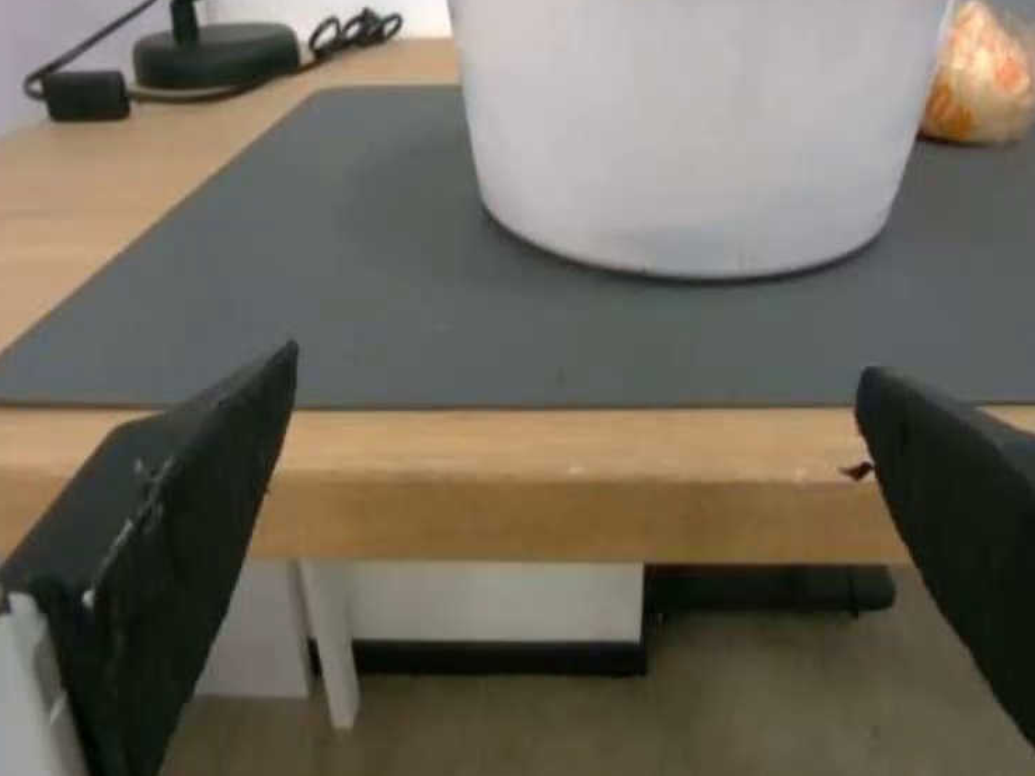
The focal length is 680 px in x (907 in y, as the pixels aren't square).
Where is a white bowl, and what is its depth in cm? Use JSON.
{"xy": [706, 83], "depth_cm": 21.0}
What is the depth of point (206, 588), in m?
0.09
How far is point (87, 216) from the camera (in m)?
0.33
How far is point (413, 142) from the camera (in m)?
0.41
